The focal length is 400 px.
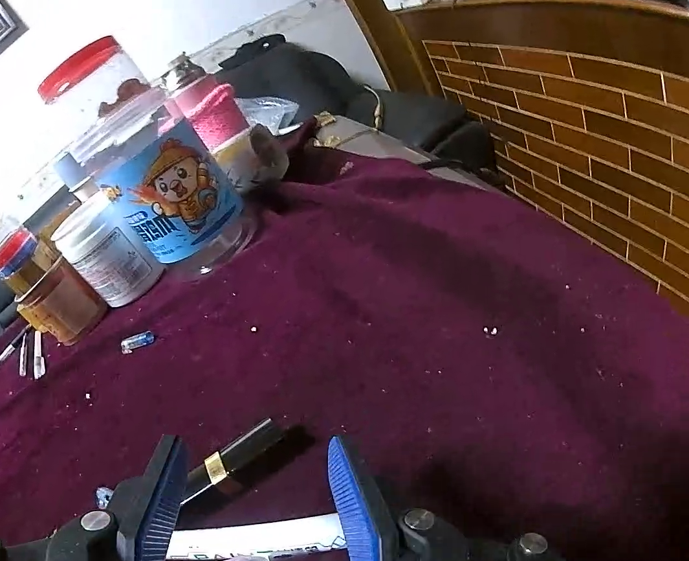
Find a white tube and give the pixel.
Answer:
(257,548)

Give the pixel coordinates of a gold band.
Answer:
(216, 469)

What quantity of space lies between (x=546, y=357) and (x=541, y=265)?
0.137 ft

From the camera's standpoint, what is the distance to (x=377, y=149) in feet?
1.243

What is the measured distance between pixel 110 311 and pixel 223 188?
191mm

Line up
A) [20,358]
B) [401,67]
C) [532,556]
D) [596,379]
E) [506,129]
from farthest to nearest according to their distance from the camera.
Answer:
[401,67]
[506,129]
[20,358]
[596,379]
[532,556]

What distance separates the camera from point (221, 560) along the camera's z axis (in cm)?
12.8

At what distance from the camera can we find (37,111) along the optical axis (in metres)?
1.132

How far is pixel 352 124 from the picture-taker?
489 mm

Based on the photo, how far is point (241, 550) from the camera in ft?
0.419

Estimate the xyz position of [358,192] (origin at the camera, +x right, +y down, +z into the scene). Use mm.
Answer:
(11, -62, 281)

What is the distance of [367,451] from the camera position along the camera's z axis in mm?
161

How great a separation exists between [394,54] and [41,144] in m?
1.389

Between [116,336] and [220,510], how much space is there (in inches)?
9.03

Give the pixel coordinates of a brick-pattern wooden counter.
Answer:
(633, 130)

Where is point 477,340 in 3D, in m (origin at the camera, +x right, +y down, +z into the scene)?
(0.065, 0.027, 0.184)

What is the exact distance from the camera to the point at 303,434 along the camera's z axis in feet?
0.589

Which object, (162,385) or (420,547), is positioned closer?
(420,547)

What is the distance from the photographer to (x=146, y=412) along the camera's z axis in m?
0.230

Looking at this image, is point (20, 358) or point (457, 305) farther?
point (20, 358)
